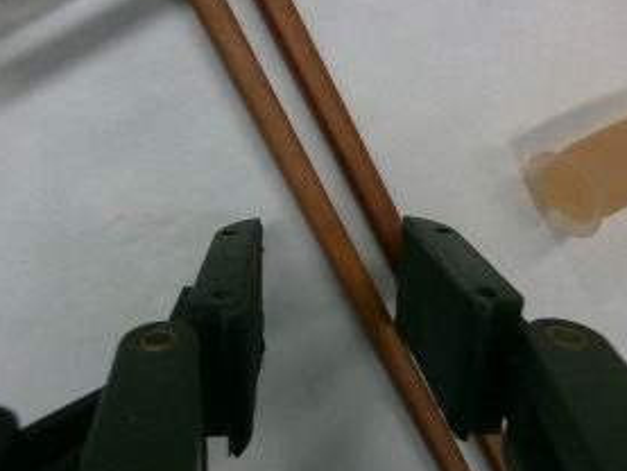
What depth would a depth sensor at the camera report for point (186, 322)? Round it. Approximately 3 inches.
What's the range from the camera to point (551, 198)? Round it. 5 inches, roughly.
depth from camera for point (553, 84)
Round it. Close to 5 inches.
